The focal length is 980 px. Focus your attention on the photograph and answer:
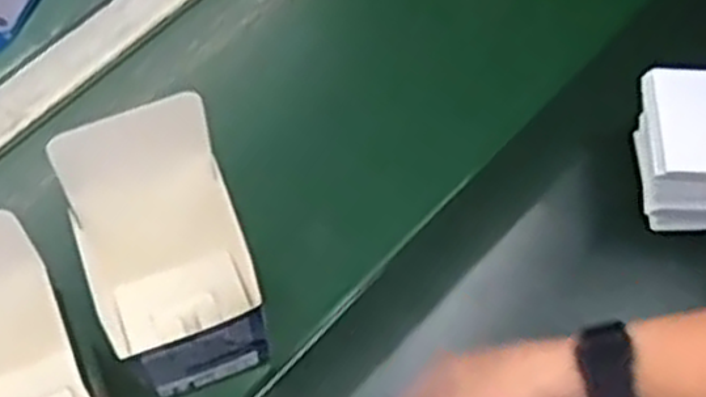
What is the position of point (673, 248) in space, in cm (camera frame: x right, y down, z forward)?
(20.9, 3.3, 64.5)

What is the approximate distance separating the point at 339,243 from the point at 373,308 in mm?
49

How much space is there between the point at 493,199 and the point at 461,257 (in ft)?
0.165

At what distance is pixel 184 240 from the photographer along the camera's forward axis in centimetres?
60.3

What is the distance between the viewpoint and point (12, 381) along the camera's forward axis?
571 mm

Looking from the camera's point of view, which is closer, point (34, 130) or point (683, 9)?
point (34, 130)

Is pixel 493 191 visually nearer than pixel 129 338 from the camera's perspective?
No

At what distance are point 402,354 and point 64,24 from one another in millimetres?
347

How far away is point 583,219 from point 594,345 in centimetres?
20.9

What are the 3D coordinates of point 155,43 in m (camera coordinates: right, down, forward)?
(-0.144, -0.112, 0.705)

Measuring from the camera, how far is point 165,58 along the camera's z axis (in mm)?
708

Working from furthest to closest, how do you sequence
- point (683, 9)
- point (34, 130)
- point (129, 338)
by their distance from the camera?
point (683, 9)
point (34, 130)
point (129, 338)

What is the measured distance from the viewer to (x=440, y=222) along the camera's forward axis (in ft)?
2.224

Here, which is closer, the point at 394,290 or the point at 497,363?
the point at 497,363

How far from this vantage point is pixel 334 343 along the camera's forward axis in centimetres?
62.6

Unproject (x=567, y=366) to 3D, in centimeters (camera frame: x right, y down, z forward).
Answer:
(9.7, 7.6, 44.4)

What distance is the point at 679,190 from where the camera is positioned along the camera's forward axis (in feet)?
2.000

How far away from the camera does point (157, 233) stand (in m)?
0.584

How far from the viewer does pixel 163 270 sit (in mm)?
618

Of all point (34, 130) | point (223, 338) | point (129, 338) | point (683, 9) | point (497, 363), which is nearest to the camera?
point (497, 363)

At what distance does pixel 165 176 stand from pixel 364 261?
0.166 m

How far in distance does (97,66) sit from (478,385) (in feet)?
1.242

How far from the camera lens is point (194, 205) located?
585 millimetres
